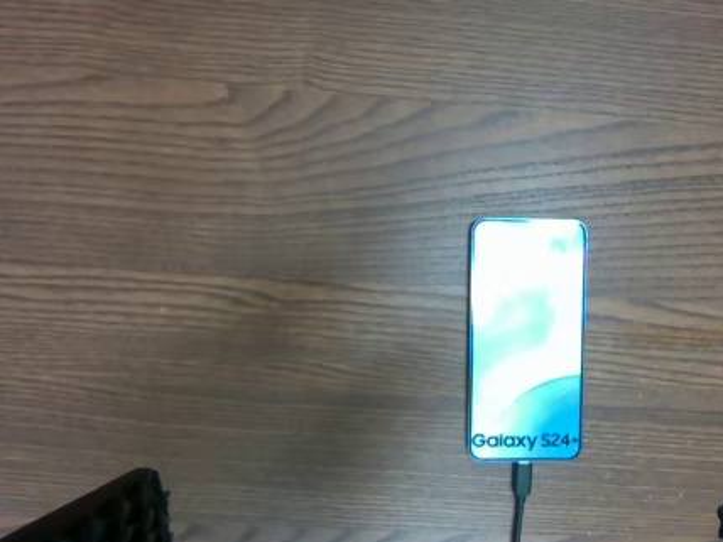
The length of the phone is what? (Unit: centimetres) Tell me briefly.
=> It measures roughly 15.6 cm.
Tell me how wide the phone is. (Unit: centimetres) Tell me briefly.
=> Probably around 7.3 cm.
